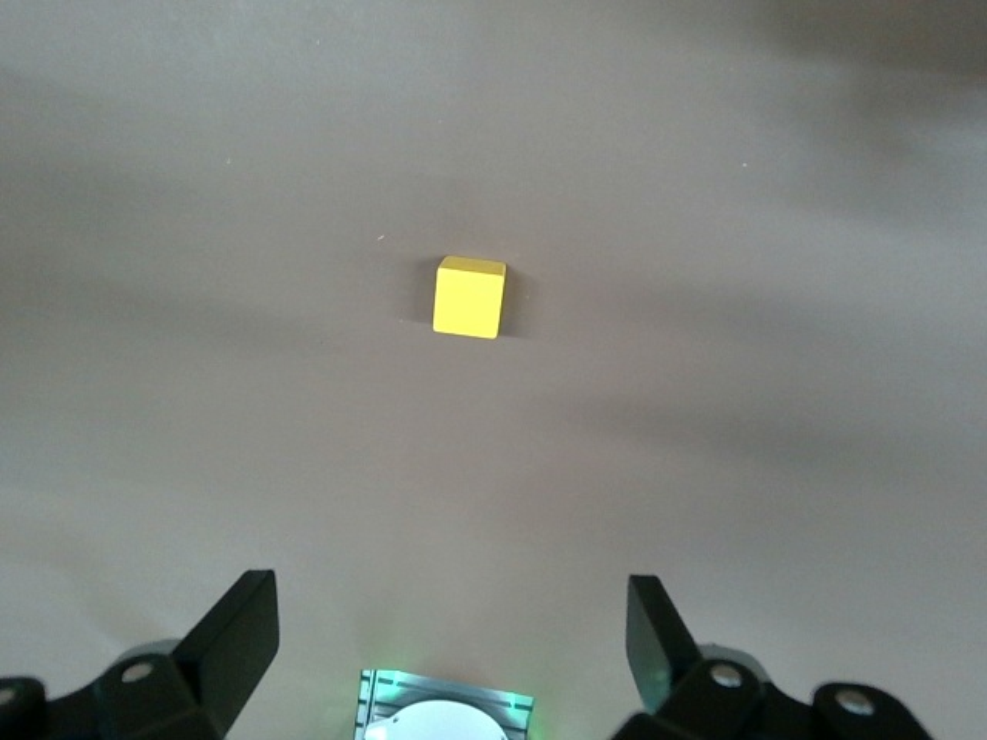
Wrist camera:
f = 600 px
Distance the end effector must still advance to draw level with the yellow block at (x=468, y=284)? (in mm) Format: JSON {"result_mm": 293}
